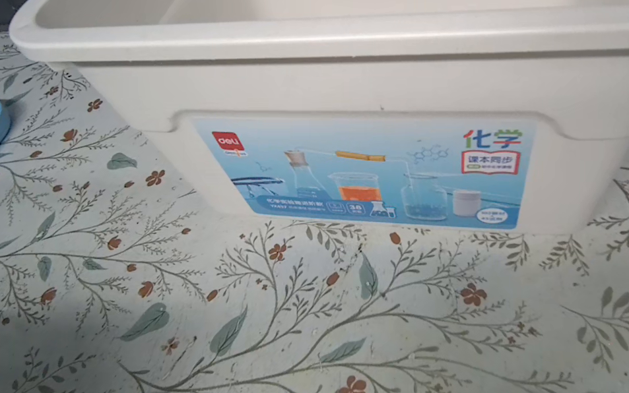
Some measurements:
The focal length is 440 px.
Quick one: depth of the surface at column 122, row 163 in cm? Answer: 42.4
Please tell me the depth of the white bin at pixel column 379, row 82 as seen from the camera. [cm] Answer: 19.0
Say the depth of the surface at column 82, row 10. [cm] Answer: 25.7
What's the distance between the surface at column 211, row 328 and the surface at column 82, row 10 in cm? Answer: 19.3
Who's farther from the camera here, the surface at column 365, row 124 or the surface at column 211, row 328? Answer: surface at column 211, row 328
